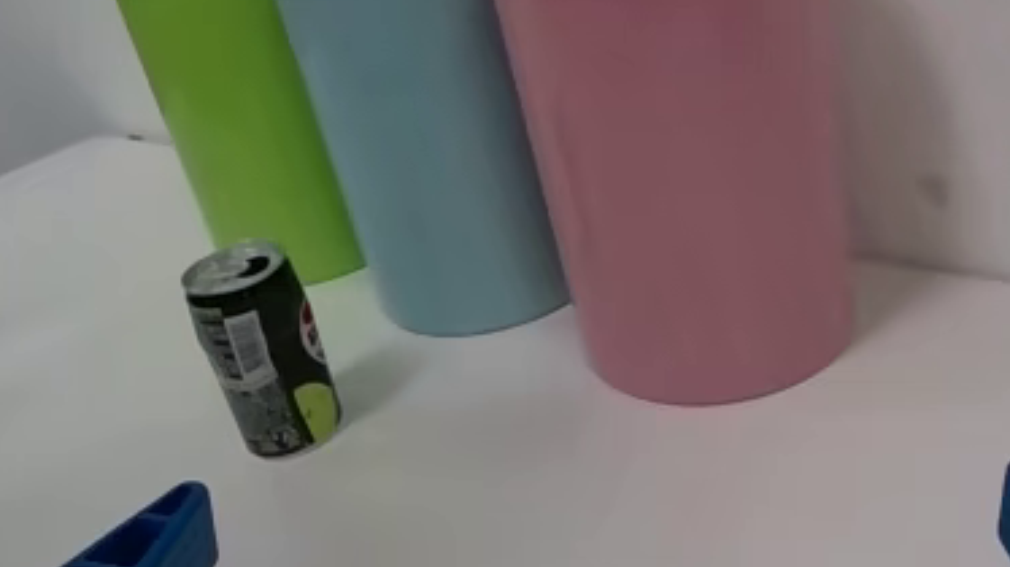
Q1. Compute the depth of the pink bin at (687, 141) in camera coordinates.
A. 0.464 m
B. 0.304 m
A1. A

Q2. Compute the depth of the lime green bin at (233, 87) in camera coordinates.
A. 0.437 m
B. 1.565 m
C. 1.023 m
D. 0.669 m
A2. D

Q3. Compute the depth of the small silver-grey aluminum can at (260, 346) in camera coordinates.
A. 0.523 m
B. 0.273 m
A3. A

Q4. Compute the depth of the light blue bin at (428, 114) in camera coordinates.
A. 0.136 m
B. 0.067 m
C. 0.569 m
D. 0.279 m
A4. C

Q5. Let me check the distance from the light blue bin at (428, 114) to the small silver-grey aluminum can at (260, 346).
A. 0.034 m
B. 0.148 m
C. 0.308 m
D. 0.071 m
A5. B

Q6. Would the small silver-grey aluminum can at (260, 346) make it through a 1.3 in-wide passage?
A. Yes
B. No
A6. B

